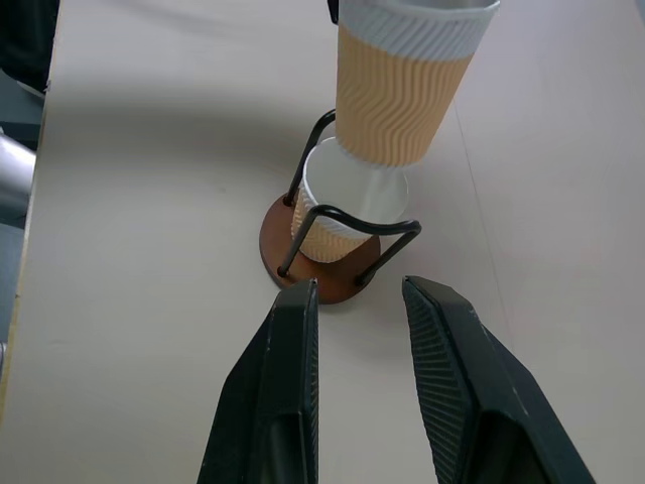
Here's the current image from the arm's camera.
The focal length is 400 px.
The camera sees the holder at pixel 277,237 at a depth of 12 inches.
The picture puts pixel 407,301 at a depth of 4 inches.
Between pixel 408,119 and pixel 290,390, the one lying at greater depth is pixel 408,119.
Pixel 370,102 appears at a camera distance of 7 inches.
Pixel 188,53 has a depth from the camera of 15 inches.
